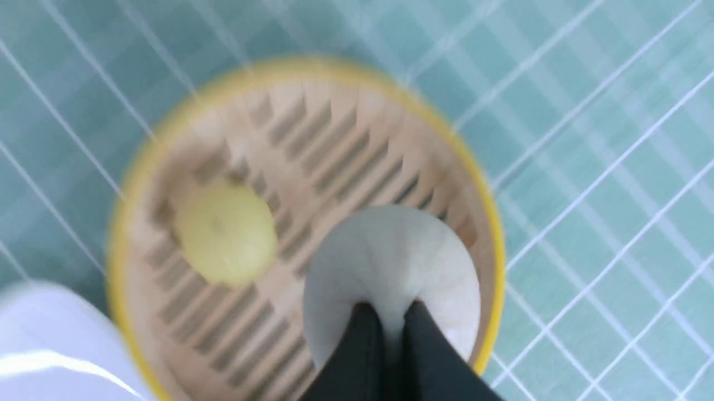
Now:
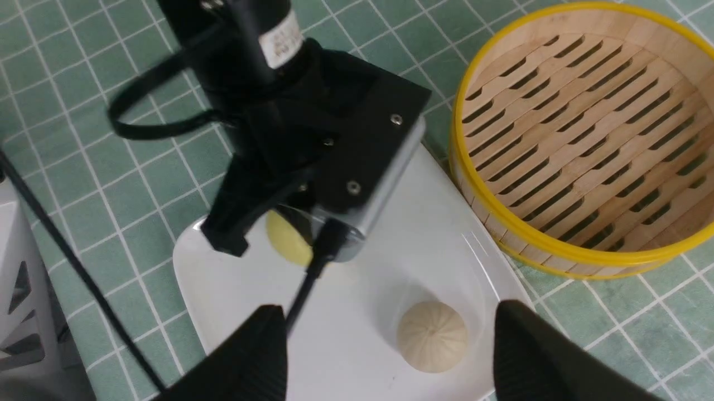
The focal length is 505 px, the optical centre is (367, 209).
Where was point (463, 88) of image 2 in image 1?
[113, 235]
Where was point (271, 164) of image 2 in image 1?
moved
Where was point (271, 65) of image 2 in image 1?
moved
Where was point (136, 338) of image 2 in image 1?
out of view
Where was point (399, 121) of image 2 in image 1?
moved
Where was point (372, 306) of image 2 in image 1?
out of view
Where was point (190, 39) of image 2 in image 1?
moved
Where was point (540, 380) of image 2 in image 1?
on the gripper
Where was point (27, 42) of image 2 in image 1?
out of view
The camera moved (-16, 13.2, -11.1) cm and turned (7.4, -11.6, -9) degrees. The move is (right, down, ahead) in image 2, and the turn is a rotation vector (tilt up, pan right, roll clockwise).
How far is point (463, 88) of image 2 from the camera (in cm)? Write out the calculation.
Same point in image 1: (113, 235)
Lens distortion: small
Corrected for the turn = (113, 235) rotated by (-7.4, 11.6, 9) degrees = (223, 267)
Parallax in x = 223 − 463 = -240 px
Pixels from centre = 223 − 367 = -144 px
Depth = (focal length × move right − pixels from centre × move ahead) ÷ parallax = (505 × (-16) − (-144) × (-11.1)) ÷ (-240) = (-8080 − 1598.4) ÷ (-240) = -9678.4 ÷ (-240) = 40.3 cm
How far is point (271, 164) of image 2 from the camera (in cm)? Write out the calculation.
Same point in image 1: it moved, so can't triangulate
Estimated depth ≈ 23.1 cm
